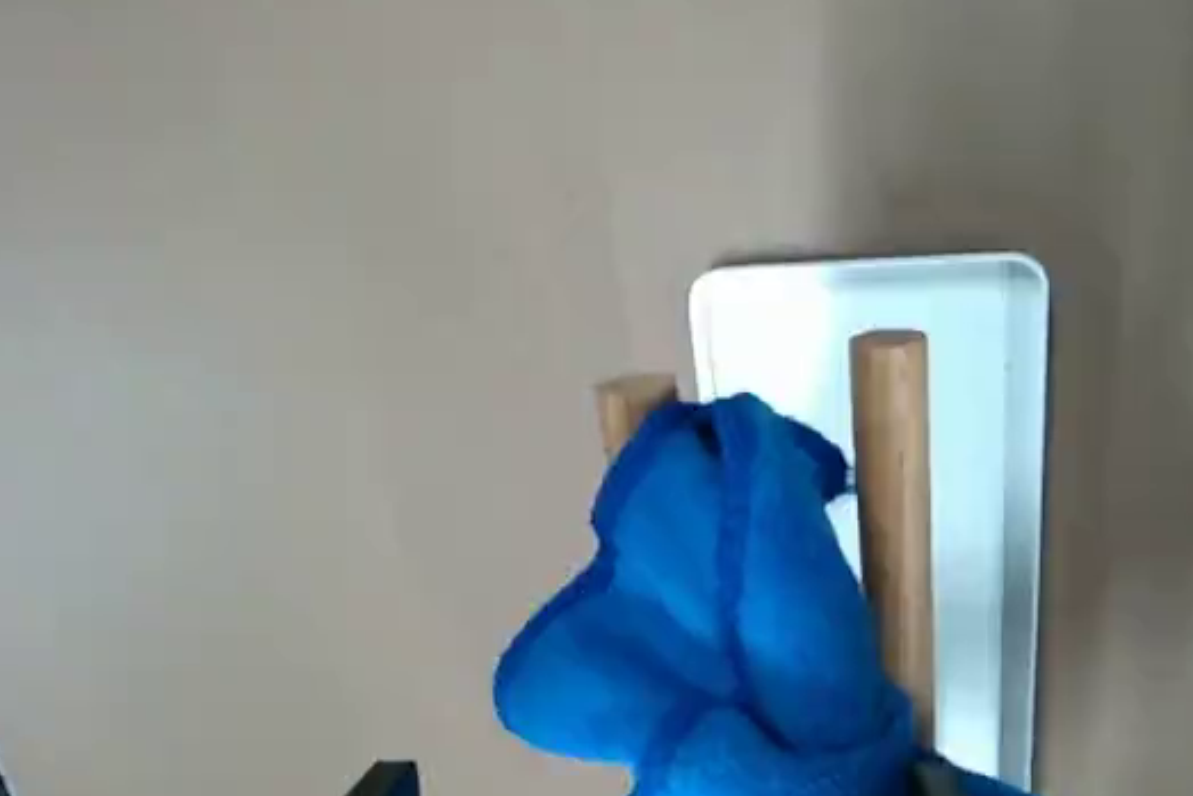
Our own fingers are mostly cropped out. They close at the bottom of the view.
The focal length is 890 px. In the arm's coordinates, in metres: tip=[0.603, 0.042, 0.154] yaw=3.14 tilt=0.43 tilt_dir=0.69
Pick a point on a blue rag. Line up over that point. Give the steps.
Blue rag: at (703, 660)
Where the gripper would land: (668, 783)
Offset right in the image ≈ 0.009 m
Offset up in the image ≈ 0.030 m
Image right, in the arm's axes = (cos(yaw), sin(yaw)) = (cos(3.14), sin(3.14)) = (-1.000, 0.002)
Image up, in the arm's axes = (-sin(yaw), cos(yaw)) = (-0.002, -1.000)
Move = offset right × image right + offset up × image up = 0.009 × (-1.000, 0.002) + 0.030 × (-0.002, -1.000) = (-0.009, -0.030) m
New position = tip + move = (0.603, 0.042) + (-0.009, -0.030) = (0.594, 0.012) m
Length of the move = √((-0.009)² + (-0.030)²) = 0.031 m
Lined up already (within 0.02 m)? 0.031 ≥ 0.02, so no
